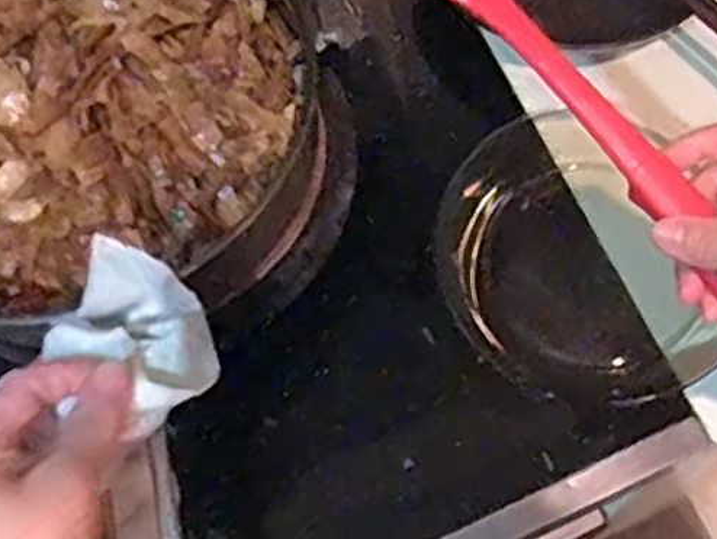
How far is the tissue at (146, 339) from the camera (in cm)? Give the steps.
Opposite edges: (88, 259), (219, 377)
True span: about 7.7 cm
Span in pixels = sqrt((219 - 88)^2 + (377 - 259)^2) = 176 px
Focal length: about 950 px
Distance from the camera = focal length * true span / span in pixels = 950 * 7.7 / 176 = 41.6 cm
